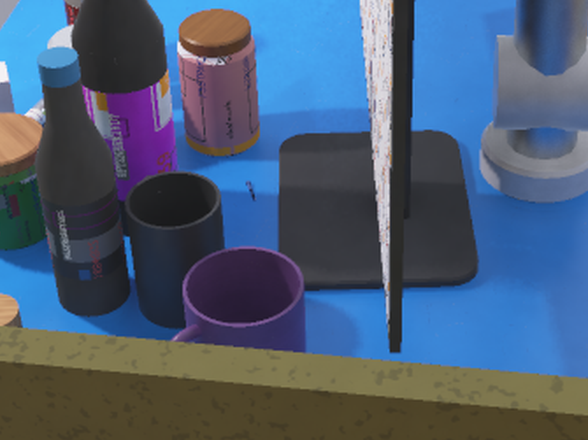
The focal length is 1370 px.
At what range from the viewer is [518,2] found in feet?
3.787

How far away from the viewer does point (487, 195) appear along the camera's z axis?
123.9cm

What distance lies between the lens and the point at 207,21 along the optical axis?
125.0 centimetres

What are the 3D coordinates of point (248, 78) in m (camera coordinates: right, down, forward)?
(-0.042, -0.131, 1.255)

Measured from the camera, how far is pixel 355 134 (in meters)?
1.305

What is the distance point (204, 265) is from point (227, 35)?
0.877 feet

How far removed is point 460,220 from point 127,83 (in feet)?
1.032

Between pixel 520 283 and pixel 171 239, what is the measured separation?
0.984 feet

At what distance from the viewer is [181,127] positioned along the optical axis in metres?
1.341

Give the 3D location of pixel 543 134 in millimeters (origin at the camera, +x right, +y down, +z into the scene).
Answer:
(220, -76, 1204)

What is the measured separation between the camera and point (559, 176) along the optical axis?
1206 millimetres

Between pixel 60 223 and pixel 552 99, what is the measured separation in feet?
1.409

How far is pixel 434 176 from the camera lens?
124.8 cm

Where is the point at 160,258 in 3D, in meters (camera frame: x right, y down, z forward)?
(-0.104, 0.030, 1.069)

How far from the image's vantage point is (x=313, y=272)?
114.8cm

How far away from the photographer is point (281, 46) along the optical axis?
57.27 inches
